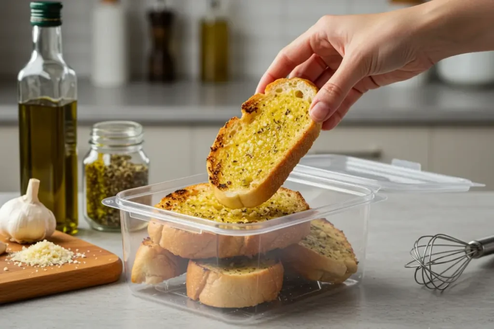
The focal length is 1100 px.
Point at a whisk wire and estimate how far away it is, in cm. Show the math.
Pixel: (439, 258)
Edges: (405, 267), (474, 250)
Apparent size = sqrt((474 - 405)^2 + (267 - 250)^2) = 71 px
Physical size ≈ 5.6 cm
Depth = focal length * physical size / apparent size = 1100 * 5.6 / 71 = 86.8 cm
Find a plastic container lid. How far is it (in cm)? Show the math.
Pixel: (383, 175)
Edges: (299, 163), (484, 185)
Apparent size = sqrt((484 - 299)^2 + (185 - 163)^2) = 186 px
Physical size ≈ 16.8 cm
Depth = focal length * physical size / apparent size = 1100 * 16.8 / 186 = 99.4 cm
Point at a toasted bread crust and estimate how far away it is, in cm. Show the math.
Pixel: (217, 241)
Edges: (147, 230), (306, 235)
Apparent size = sqrt((306 - 147)^2 + (235 - 230)^2) = 159 px
Physical size ≈ 11.2 cm
Depth = focal length * physical size / apparent size = 1100 * 11.2 / 159 = 77.5 cm
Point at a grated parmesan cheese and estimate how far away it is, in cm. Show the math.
Pixel: (44, 255)
Edges: (10, 256), (83, 254)
Apparent size = sqrt((83 - 10)^2 + (256 - 254)^2) = 73 px
Physical size ≈ 5.6 cm
Depth = focal length * physical size / apparent size = 1100 * 5.6 / 73 = 84.4 cm
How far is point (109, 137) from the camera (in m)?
0.98
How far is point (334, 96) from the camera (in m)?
0.84
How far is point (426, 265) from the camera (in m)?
0.85
